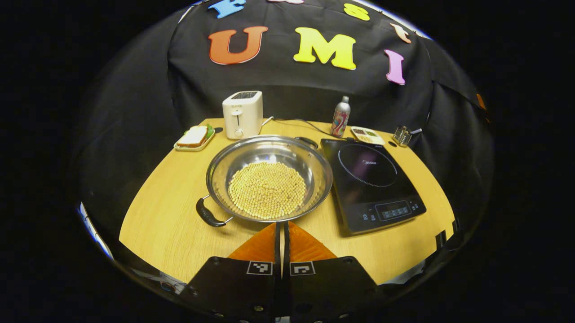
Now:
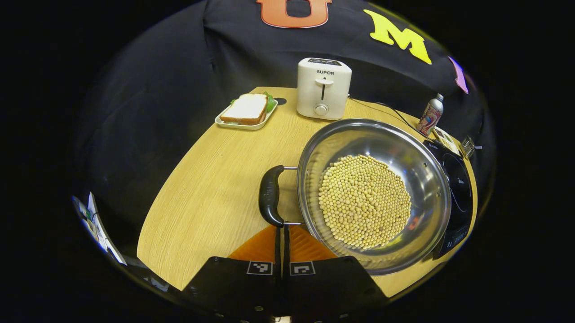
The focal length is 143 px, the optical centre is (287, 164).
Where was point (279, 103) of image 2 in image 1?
[217, 131]
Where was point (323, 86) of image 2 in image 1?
[237, 116]
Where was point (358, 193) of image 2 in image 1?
[255, 179]
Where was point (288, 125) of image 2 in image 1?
[220, 146]
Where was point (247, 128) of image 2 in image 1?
[193, 150]
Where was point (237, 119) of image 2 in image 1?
[187, 144]
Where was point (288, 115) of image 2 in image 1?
[222, 139]
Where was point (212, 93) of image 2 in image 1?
[172, 124]
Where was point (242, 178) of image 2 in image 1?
[188, 177]
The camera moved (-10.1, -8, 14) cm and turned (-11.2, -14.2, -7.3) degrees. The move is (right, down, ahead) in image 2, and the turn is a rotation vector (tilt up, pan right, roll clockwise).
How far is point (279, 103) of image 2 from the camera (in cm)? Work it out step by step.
In image 1: (217, 131)
Lens distortion: too large to triangulate
Depth ≈ 38.3 cm
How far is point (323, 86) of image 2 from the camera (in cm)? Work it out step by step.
In image 1: (237, 116)
Lens distortion: too large to triangulate
Depth ≈ 24.1 cm
